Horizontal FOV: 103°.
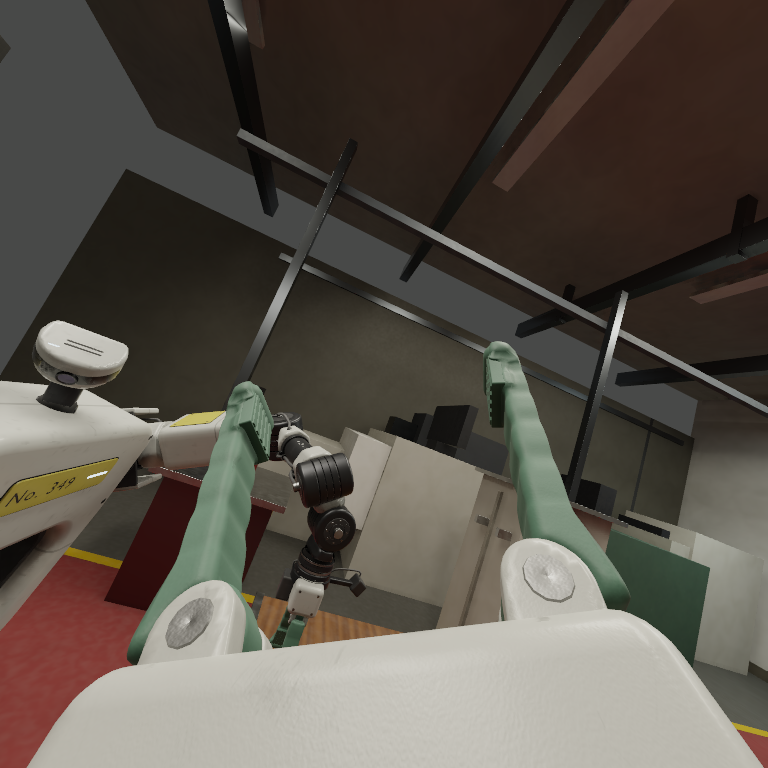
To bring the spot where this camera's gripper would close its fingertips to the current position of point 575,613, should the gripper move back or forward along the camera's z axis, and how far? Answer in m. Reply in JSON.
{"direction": "back", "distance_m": 0.127}

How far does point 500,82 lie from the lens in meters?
3.294

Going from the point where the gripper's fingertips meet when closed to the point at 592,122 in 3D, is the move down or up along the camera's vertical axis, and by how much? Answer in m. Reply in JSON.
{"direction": "up", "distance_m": 2.891}

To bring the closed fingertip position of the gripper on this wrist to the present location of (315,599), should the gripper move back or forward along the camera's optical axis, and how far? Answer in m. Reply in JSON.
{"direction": "forward", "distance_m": 0.301}

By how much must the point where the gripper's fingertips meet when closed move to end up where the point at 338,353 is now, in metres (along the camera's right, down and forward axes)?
(-0.932, -0.630, 6.039)

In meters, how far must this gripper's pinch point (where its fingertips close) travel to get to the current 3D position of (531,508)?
0.111

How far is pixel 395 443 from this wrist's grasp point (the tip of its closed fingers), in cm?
366.8

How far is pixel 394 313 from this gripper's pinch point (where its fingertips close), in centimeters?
656.7

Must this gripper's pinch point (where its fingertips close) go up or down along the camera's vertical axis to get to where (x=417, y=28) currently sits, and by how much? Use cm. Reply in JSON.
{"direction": "up", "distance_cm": 368.1}

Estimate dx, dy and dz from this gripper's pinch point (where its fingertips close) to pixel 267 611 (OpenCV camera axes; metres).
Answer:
(-0.475, 0.938, 1.068)

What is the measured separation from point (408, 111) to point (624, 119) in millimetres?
2465

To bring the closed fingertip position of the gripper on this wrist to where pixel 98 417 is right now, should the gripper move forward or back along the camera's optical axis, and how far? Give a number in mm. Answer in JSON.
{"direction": "forward", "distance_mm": 359}

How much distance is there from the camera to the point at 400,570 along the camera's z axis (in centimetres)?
364.4

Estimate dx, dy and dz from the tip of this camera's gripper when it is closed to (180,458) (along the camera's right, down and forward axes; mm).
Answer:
(-475, 175, 536)

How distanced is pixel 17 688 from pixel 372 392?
17.266ft

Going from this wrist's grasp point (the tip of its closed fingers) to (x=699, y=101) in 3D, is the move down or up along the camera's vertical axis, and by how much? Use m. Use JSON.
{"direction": "up", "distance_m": 2.698}

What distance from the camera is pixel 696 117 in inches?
117.79

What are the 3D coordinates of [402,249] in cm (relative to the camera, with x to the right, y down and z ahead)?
(41.5, -301.7, 676.5)

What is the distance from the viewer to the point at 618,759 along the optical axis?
1.37 inches

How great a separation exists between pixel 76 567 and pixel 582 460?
487.3cm
